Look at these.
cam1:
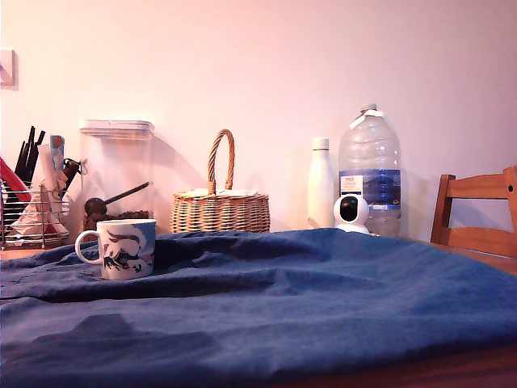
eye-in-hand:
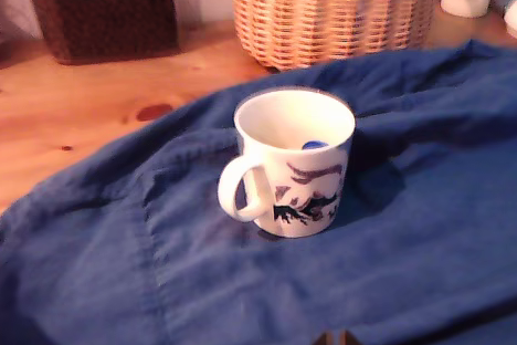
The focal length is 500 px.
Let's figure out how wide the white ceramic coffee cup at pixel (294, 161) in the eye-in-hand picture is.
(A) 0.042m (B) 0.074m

B

